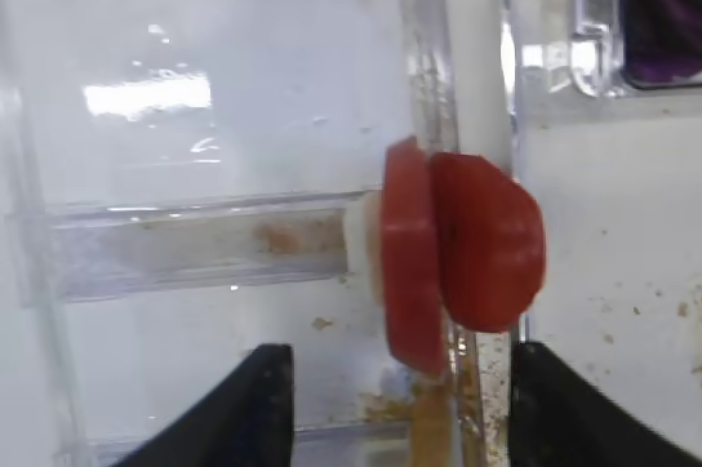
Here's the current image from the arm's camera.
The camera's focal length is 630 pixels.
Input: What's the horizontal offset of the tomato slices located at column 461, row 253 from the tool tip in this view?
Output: right by 0.020m
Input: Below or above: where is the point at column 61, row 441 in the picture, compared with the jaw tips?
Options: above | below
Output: below
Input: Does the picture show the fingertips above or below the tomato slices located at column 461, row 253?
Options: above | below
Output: below
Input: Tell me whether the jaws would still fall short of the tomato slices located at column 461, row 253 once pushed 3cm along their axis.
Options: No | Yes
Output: Yes
